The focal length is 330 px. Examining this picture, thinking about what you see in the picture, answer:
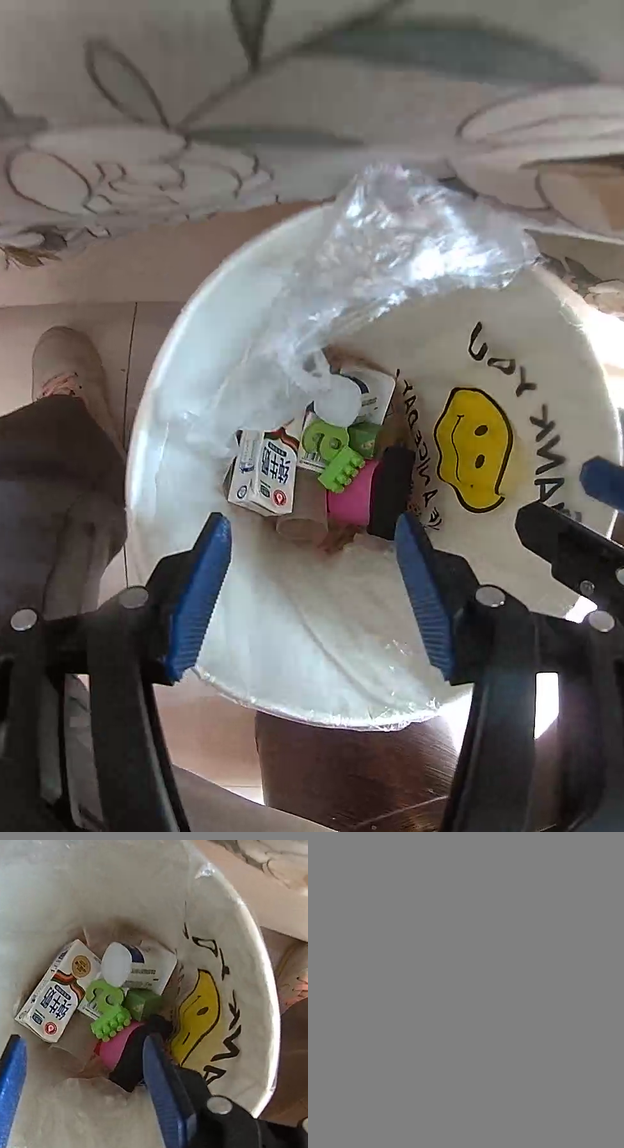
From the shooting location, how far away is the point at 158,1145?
0.20 m

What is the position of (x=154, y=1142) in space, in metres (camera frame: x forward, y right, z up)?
(0.203, 0.004, -0.098)

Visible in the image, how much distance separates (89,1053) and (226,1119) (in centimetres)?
30.0

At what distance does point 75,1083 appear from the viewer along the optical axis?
0.960ft

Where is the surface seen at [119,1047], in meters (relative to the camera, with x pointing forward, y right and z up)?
(0.349, -0.036, -0.057)

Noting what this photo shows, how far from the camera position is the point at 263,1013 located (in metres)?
0.16

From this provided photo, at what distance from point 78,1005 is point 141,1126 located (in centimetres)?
18.1

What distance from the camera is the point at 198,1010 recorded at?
0.27 m

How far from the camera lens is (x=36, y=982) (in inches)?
14.48

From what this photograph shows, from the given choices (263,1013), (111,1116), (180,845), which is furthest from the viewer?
(111,1116)

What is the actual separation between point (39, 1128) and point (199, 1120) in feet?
0.60

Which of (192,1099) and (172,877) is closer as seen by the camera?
(192,1099)

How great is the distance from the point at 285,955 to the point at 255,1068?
0.28m

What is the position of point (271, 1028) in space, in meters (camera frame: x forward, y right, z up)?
(0.154, 0.058, -0.017)

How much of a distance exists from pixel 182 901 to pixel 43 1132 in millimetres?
190

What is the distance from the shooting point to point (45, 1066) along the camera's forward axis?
1.055ft

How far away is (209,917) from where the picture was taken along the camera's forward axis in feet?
0.62

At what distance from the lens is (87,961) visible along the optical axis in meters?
0.38

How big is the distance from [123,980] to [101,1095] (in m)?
0.14

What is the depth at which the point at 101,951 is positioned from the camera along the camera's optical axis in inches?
15.12

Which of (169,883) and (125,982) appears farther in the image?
(125,982)

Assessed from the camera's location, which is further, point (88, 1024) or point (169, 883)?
point (88, 1024)

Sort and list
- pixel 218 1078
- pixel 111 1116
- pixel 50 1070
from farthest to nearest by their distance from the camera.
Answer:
pixel 50 1070, pixel 111 1116, pixel 218 1078
